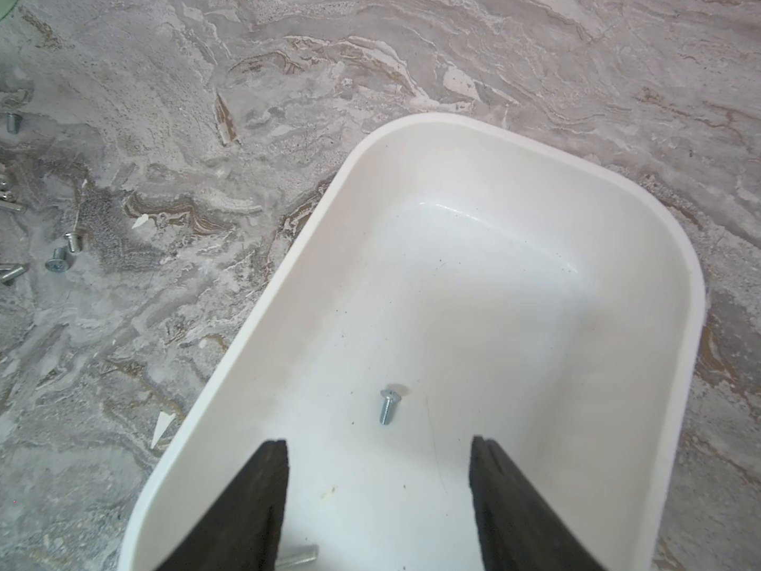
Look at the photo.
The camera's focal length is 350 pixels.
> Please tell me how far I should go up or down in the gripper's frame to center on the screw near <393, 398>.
67 millimetres down
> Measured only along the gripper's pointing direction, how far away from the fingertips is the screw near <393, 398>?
81 millimetres
